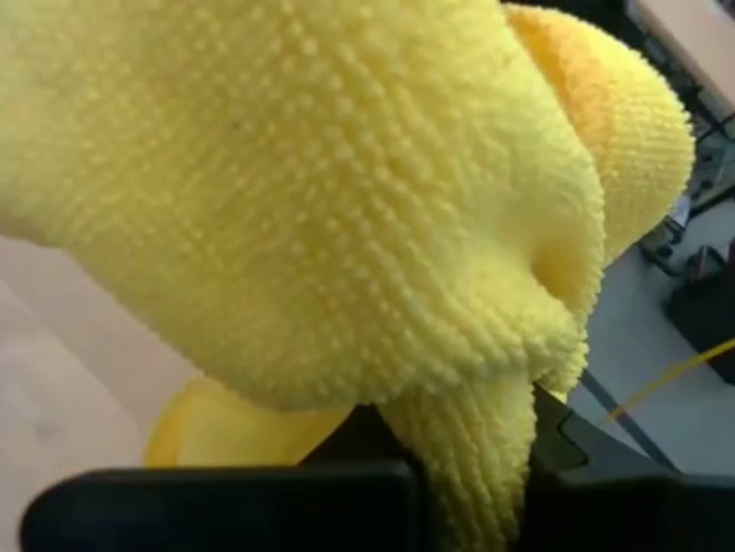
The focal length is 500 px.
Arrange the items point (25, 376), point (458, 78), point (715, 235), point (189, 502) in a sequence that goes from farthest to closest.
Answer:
point (715, 235) > point (25, 376) > point (458, 78) > point (189, 502)

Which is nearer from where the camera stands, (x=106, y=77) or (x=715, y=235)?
(x=106, y=77)

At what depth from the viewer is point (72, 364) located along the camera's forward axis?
36.8 centimetres

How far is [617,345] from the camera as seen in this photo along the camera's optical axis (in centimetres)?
192.0

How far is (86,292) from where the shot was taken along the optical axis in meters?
0.393

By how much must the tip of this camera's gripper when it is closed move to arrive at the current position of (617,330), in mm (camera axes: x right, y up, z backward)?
(1016, -205, -1855)

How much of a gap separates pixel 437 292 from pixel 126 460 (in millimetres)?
361

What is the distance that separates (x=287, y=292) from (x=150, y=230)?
0.069 ft

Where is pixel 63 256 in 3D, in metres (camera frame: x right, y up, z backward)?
(-0.232, 0.015, -0.398)

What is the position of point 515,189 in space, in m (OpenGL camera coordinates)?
(0.020, 0.012, -0.066)

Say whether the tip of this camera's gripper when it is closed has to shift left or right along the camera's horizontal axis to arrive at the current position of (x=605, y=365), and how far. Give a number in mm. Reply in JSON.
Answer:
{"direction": "right", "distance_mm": 902}

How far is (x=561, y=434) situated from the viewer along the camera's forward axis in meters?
0.065

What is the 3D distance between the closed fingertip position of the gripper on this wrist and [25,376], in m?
0.352

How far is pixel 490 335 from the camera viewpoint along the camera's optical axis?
6.4 centimetres

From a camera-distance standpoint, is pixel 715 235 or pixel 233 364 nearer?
pixel 233 364

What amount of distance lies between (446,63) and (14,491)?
0.381m

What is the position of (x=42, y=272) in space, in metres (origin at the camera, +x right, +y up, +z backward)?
(-0.240, 0.003, -0.385)

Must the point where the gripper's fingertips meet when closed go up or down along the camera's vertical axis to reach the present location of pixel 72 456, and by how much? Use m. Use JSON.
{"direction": "down", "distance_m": 0.100}

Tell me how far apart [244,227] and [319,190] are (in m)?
0.012

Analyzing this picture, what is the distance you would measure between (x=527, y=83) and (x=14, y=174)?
0.237ft

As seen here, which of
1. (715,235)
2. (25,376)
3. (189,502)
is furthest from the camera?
(715,235)

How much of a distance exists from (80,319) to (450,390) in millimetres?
388

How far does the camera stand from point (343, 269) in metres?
0.064

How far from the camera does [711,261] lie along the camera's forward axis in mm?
2242

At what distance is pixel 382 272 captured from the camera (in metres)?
0.063

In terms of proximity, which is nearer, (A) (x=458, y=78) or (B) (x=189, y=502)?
(B) (x=189, y=502)

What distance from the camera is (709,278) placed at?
2.046m
